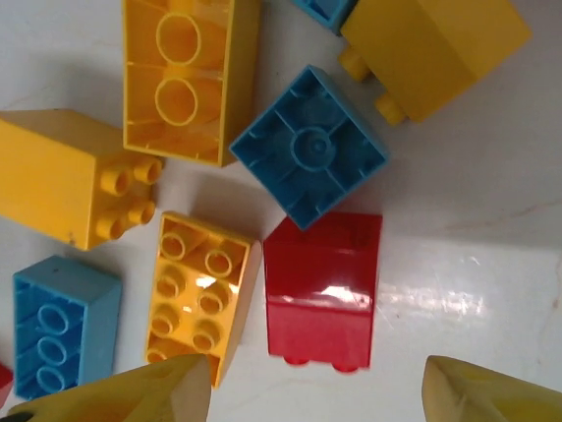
Question: Operator here: in the gripper camera, should I jog up or down to aim at the blue brick at 309,148?
A: down
B: up
Answer: B

Question: Compute the distance from the fingertips to the red cube-like brick at 320,270.
A: 3 cm
B: 5 cm
Answer: A

Question: How far forward is the blue brick at 309,148, measured from the fingertips along where the gripper points?
A: 9 cm
B: 5 cm
Answer: B

